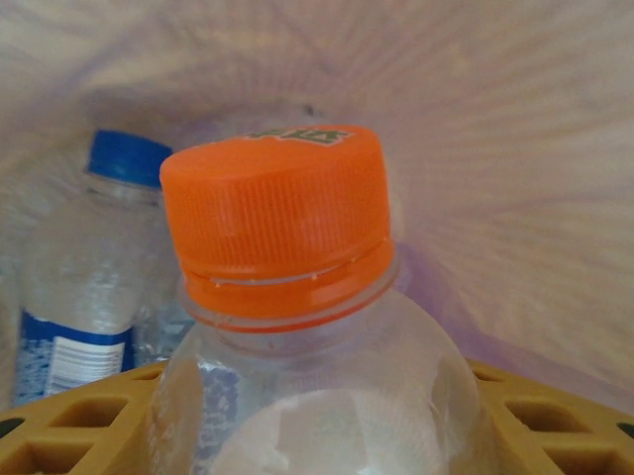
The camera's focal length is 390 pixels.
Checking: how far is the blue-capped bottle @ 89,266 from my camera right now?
about 142 mm

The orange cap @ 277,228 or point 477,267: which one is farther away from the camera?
point 477,267

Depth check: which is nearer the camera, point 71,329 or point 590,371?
point 590,371

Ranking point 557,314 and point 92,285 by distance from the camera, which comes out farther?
point 92,285

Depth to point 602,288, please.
about 90 mm

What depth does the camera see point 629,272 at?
about 82 mm

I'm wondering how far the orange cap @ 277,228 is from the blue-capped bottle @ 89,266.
about 113 mm

